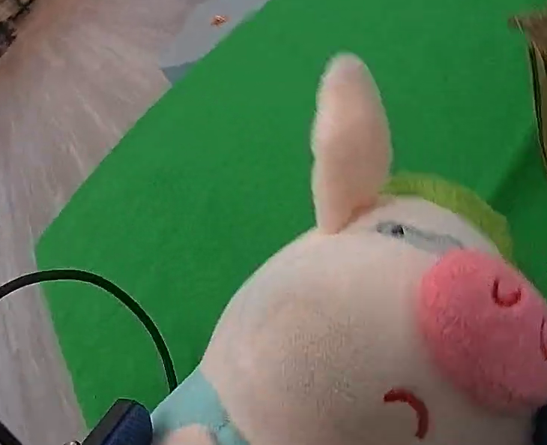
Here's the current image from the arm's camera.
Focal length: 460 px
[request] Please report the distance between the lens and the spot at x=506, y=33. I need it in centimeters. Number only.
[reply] 29.7
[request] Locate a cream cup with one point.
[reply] no cream cup visible
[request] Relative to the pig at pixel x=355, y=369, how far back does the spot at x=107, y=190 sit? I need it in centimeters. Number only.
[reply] 39.9
